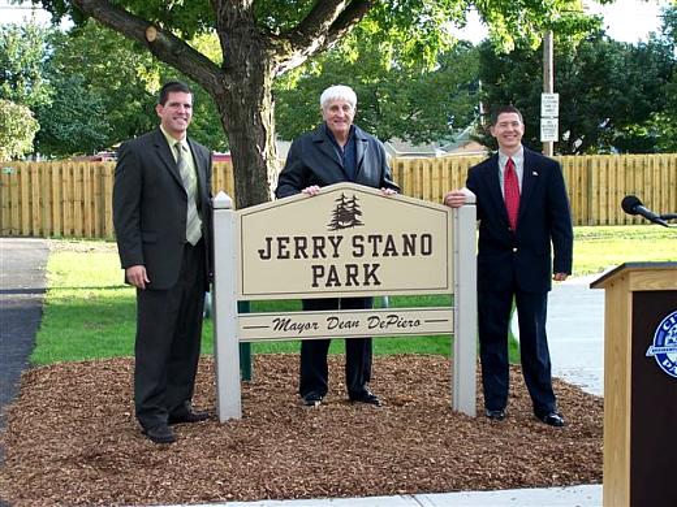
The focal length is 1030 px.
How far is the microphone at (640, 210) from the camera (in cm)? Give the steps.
Edges: (621, 202), (673, 226)
Actual size across the view ≈ 26.0 cm
Size in pixels = √((673 − 621)² + (226 − 202)²) = 57 px
Distance from the camera = focal length × actual size ÷ size in pixels = 1030 × 26.0 ÷ 57 = 469.8 cm
